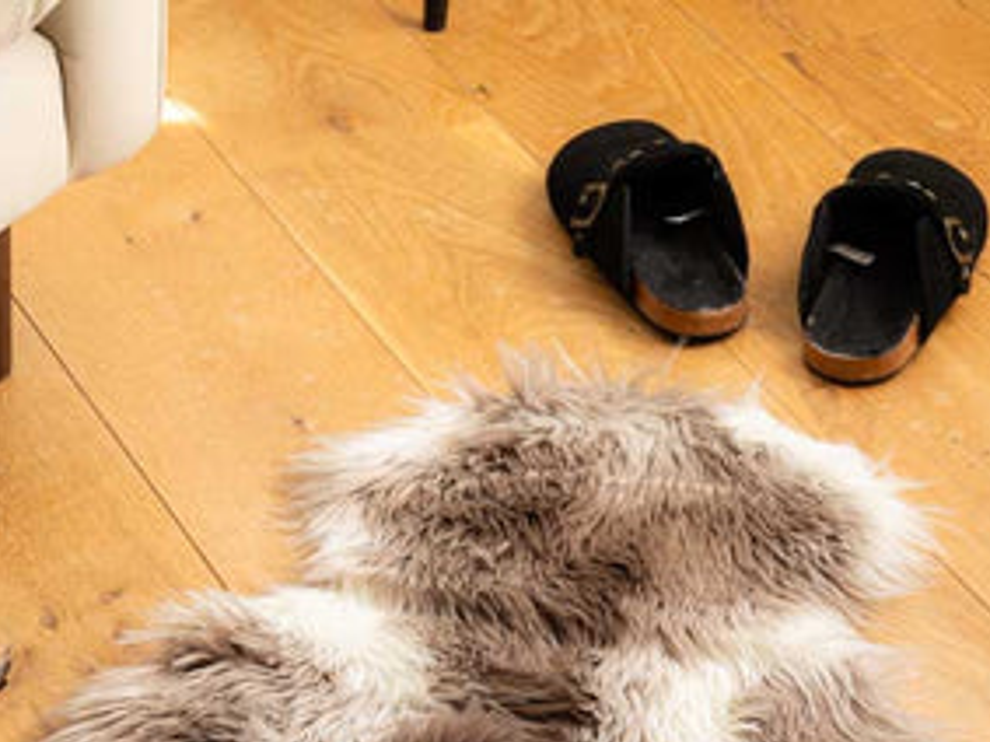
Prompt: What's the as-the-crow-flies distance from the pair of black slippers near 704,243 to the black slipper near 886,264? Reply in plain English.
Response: The pair of black slippers near 704,243 and the black slipper near 886,264 are 0.15 metres apart.

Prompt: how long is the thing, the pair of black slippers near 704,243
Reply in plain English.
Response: The maximum extent of the pair of black slippers near 704,243 is roughly 0.36 metres.

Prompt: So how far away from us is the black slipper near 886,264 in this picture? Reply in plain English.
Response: The photo places the black slipper near 886,264 at a depth of 2.63 metres.

